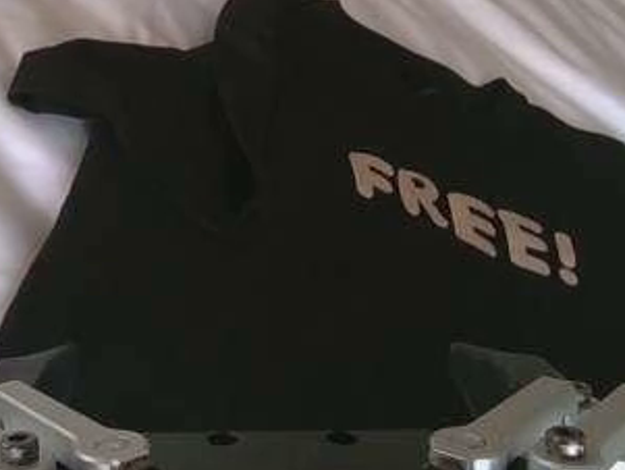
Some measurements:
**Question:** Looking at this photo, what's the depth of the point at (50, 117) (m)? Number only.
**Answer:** 0.420

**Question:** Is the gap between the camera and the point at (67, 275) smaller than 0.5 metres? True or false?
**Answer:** True

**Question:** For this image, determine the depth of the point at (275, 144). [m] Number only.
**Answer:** 0.491

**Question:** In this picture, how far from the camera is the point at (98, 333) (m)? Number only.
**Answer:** 0.333

